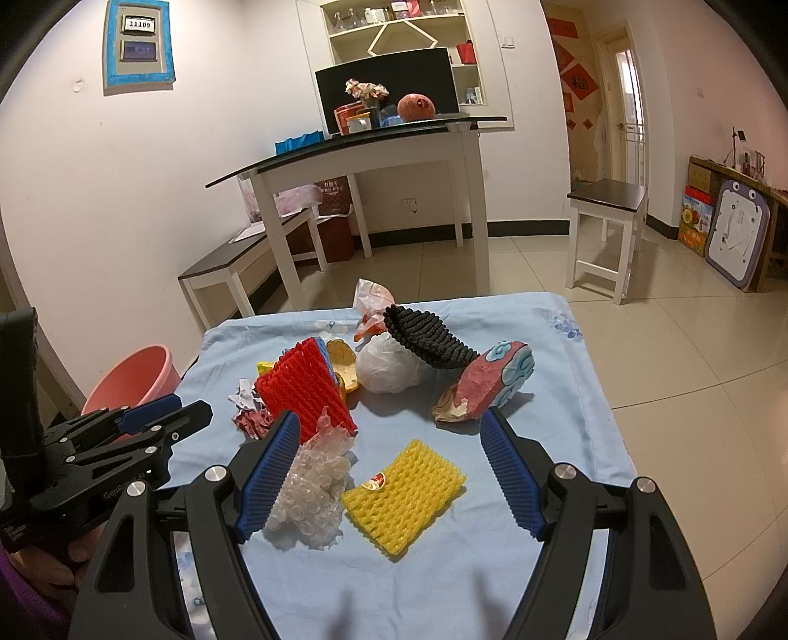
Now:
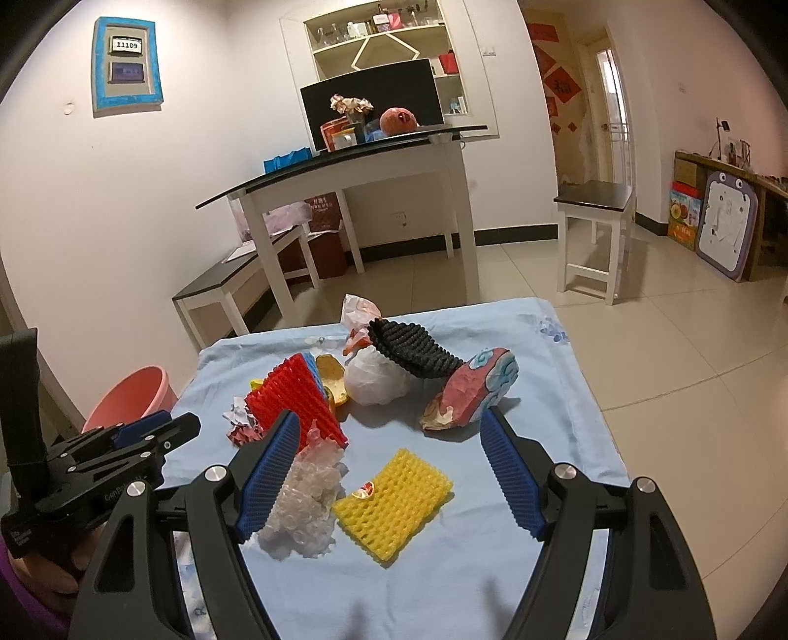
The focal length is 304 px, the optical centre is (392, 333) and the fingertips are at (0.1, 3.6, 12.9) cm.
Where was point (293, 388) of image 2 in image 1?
[304, 373]
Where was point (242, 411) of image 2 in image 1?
[248, 395]
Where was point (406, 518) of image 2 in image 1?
[417, 511]
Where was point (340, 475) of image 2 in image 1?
[349, 465]
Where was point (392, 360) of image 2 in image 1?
[408, 348]
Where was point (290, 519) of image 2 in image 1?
[297, 509]
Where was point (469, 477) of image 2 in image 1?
[481, 471]
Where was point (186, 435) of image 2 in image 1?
[196, 425]
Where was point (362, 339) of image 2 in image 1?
[375, 325]
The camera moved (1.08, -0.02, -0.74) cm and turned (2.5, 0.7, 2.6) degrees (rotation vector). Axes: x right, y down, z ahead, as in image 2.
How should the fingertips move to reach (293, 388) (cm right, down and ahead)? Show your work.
Match in image 1: (304, 373)
Lens distortion: small
With the camera's turn undone = (304, 373) rotated by (-2.5, -0.7, -2.6) degrees = (302, 391)
Parallax in x = 302 − 293 = 9 px, too small to triangulate
Depth by eye ≈ 23.2 cm
Right of the camera ≈ -7.9 cm
Down from the camera ≈ 4.5 cm
From the fingertips = (right, down, depth) − fingertips = (-7.9, 4.5, 23.2) − (0.1, 3.6, 12.9) = (-8.0, 0.9, 10.3) cm
Would the fingertips close on that exact spot? no
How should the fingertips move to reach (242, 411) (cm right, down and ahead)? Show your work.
Match in image 1: (248, 395)
Lens distortion: too large to triangulate
Depth by eye ≈ 28.8 cm
Right of the camera ≈ -16.0 cm
Down from the camera ≈ 8.4 cm
From the fingertips = (right, down, depth) − fingertips = (-16.0, 8.4, 28.8) − (0.1, 3.6, 12.9) = (-16.1, 4.8, 15.9) cm
Would the fingertips close on that exact spot? no
